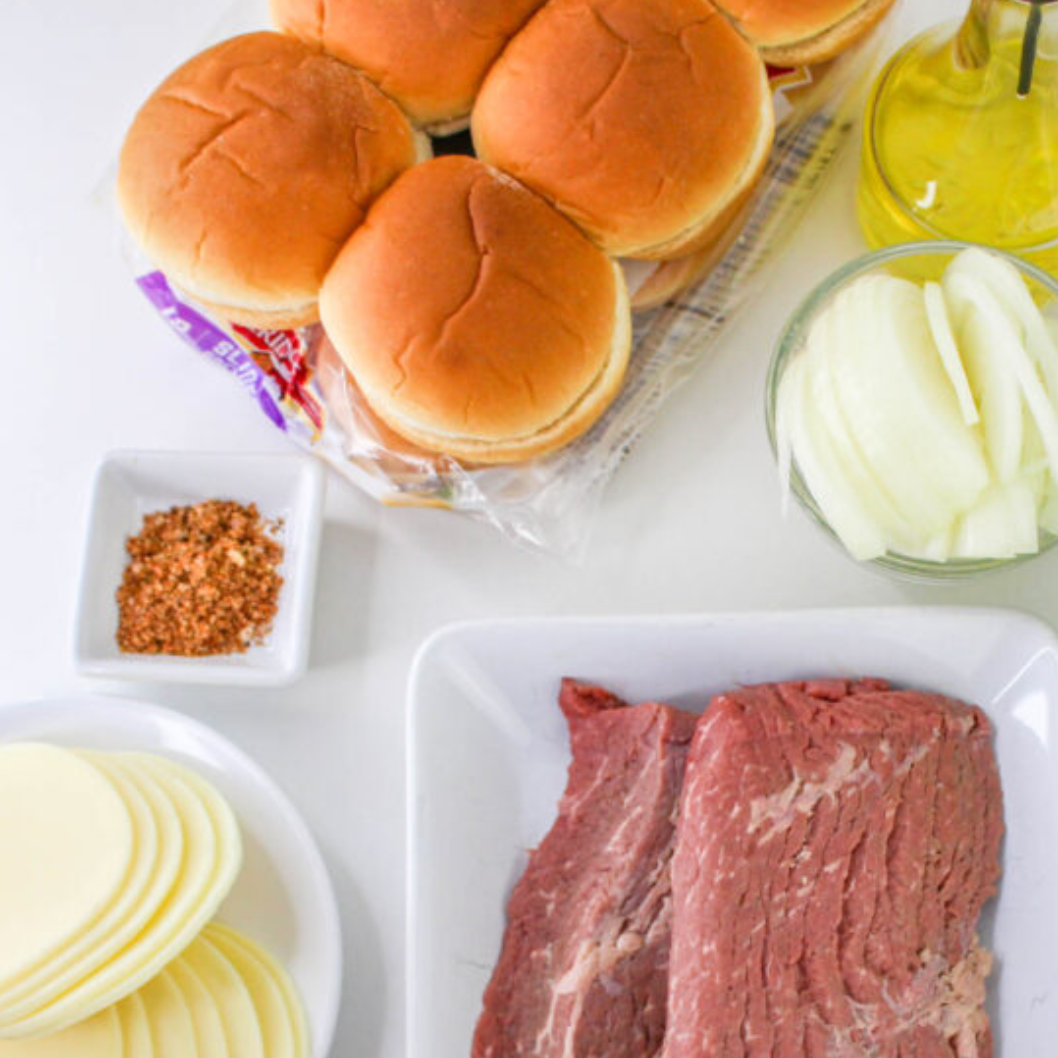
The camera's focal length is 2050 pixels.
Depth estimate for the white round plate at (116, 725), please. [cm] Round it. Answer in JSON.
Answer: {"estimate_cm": 68}
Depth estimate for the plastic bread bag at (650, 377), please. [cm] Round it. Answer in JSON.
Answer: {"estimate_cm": 69}
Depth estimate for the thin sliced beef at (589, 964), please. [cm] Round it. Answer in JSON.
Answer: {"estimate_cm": 62}
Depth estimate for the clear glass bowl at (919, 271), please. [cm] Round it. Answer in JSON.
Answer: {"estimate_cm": 65}
